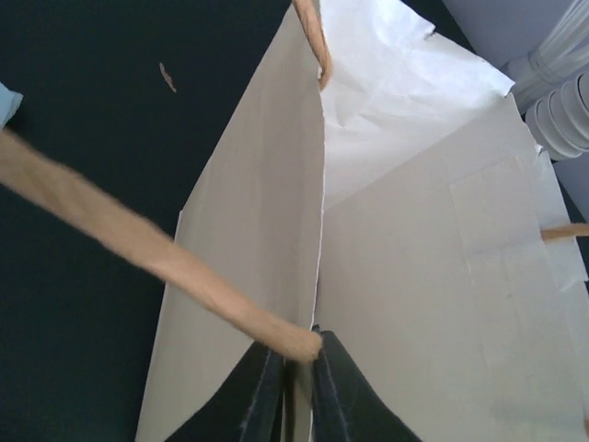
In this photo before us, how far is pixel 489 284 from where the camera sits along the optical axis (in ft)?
0.733

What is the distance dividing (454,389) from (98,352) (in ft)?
0.897

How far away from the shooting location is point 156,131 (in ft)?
1.237

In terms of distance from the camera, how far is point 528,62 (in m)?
0.486

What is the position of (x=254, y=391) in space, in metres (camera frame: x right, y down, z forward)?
(-0.007, 0.029, 0.061)

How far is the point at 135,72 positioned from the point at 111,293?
0.783 feet

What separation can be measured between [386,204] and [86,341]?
274mm

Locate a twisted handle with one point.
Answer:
[139,243]

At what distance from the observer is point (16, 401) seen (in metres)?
0.269

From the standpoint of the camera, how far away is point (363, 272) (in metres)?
0.301

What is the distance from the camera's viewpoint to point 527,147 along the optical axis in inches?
8.96

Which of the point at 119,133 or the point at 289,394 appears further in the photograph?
the point at 119,133

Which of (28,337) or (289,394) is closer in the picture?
(289,394)

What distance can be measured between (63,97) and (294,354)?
38.8 centimetres

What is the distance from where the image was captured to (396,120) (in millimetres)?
244

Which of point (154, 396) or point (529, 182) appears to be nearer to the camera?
point (529, 182)

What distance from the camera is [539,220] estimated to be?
0.211 metres

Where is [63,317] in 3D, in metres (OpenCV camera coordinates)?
(-0.193, 0.078, 0.296)
